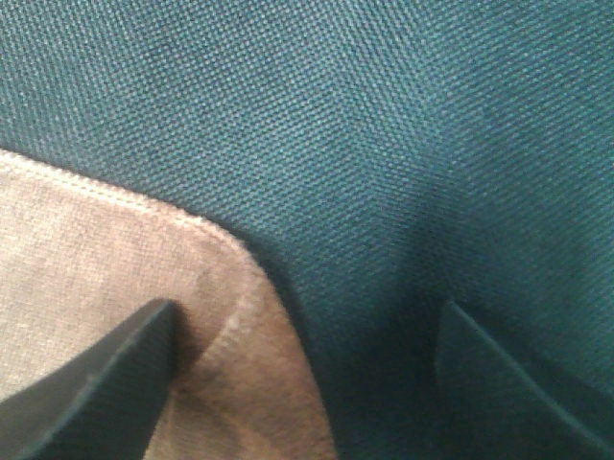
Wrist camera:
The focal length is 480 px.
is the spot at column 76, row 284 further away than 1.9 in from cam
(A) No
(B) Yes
(B)
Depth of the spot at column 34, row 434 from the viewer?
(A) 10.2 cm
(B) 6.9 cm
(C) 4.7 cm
(B)
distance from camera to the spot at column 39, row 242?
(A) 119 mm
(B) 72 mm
(A)
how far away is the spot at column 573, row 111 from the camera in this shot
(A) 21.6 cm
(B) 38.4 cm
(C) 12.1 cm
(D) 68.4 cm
(C)
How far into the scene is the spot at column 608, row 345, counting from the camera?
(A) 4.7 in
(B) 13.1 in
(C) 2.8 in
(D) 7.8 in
(A)
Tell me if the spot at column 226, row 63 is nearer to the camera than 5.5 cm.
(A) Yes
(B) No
(B)
